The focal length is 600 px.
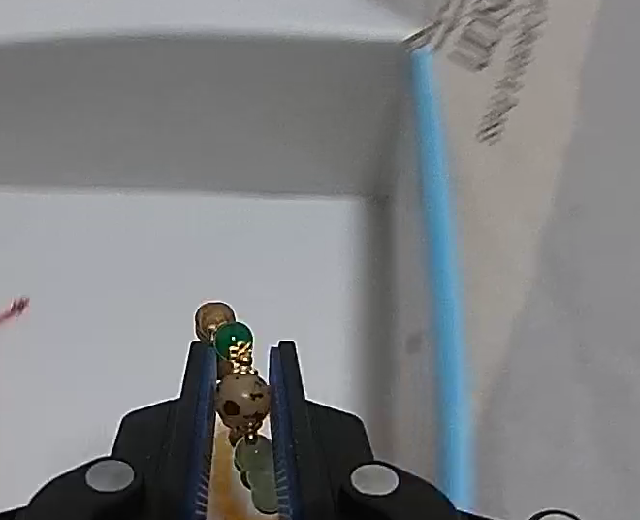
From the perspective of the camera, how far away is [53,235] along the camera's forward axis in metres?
0.320

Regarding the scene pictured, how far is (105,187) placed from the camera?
0.330 meters

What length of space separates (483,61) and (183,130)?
229 millimetres

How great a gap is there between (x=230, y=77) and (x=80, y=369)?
0.536ft

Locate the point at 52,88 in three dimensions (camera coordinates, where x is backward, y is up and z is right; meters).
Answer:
(-0.260, 0.082, -0.128)

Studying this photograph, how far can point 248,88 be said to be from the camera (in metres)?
0.262

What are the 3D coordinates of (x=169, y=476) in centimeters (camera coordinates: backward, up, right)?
(-8.0, -3.1, -2.1)

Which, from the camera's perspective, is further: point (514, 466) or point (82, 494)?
point (514, 466)

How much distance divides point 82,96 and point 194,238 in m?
0.099

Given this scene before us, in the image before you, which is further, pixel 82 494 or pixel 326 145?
pixel 326 145

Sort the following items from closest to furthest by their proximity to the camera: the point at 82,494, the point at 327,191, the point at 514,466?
1. the point at 82,494
2. the point at 514,466
3. the point at 327,191

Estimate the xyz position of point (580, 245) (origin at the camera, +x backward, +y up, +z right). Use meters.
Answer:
(-0.325, 0.006, 0.152)

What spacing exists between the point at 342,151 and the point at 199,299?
10.6 cm

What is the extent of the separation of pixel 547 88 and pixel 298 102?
213 millimetres

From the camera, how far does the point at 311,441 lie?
9.1 cm

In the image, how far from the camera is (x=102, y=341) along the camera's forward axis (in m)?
0.292

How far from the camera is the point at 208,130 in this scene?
28.8cm

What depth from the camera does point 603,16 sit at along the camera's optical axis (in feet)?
1.430

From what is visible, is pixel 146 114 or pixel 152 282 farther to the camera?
pixel 152 282

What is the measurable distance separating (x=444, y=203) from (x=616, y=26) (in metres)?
0.356

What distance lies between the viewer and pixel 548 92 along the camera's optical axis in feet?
1.265

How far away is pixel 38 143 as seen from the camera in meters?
0.296

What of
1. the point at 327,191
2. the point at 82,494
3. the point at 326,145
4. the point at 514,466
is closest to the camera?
the point at 82,494
